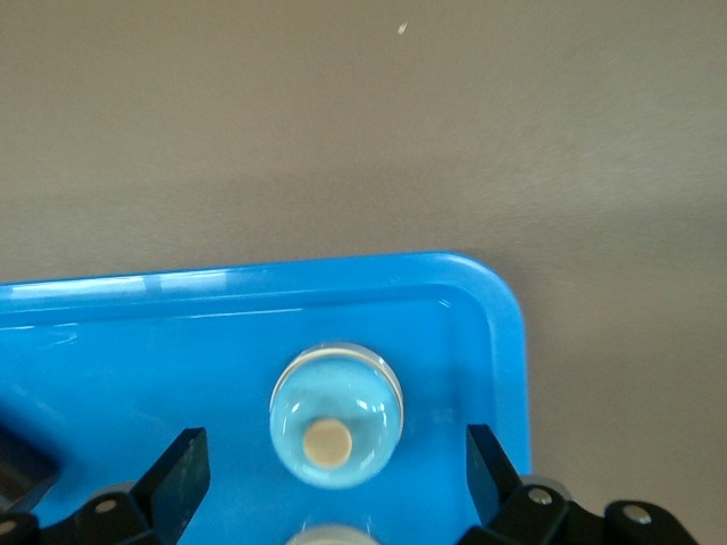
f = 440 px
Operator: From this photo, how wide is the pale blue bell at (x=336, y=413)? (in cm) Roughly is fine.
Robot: 6 cm
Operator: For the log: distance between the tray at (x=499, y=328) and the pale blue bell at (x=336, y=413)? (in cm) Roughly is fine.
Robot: 8 cm
